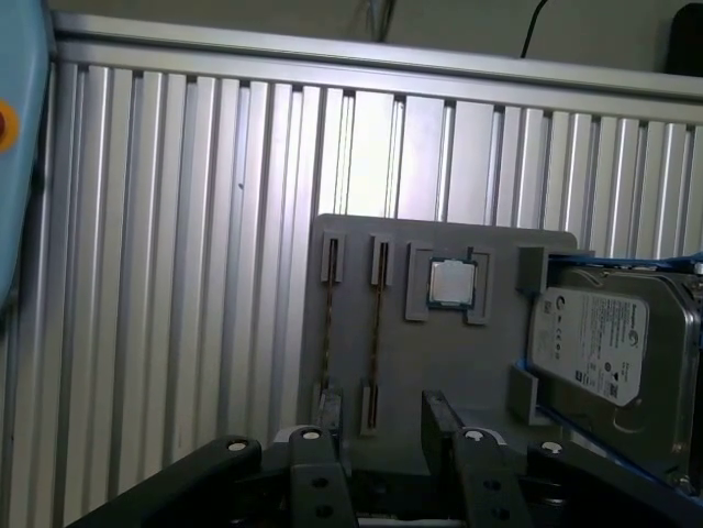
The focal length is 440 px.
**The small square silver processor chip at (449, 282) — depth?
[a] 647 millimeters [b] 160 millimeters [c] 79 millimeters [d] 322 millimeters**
[d] 322 millimeters

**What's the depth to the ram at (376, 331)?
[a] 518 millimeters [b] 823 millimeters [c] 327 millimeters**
[c] 327 millimeters

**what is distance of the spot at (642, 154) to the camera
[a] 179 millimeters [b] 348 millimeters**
[b] 348 millimeters

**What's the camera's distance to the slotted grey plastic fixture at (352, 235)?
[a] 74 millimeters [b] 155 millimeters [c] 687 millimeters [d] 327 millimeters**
[d] 327 millimeters

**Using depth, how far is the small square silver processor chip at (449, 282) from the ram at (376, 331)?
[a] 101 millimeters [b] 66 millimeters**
[b] 66 millimeters

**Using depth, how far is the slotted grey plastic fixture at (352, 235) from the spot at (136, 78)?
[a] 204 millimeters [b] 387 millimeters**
[a] 204 millimeters

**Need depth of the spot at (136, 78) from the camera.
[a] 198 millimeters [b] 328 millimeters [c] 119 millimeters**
[b] 328 millimeters

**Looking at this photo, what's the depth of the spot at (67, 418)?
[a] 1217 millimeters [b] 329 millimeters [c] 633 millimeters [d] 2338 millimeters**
[b] 329 millimeters

